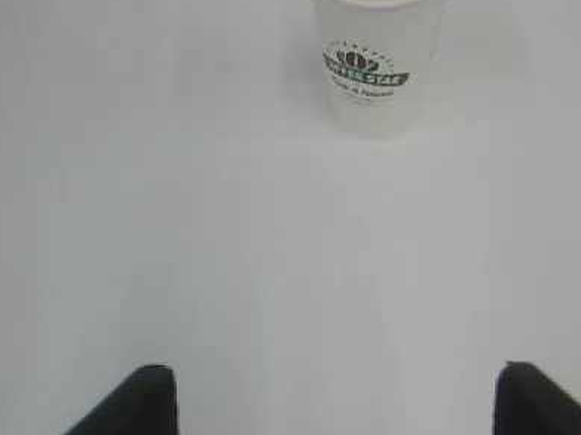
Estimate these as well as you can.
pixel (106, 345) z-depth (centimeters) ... 39.7
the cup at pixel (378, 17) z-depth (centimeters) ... 38.2
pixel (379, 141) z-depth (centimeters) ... 47.5
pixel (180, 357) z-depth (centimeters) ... 38.9
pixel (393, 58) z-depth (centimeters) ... 40.9
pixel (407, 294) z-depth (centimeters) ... 40.2
